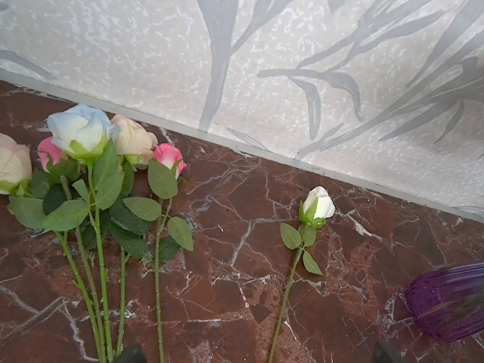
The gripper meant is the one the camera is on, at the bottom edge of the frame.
end effector tip to the thick olive-green flower stem at pixel x=283, y=306 distance - 329 mm.
end effector tip to the bouquet at pixel x=72, y=196 distance - 352 mm.
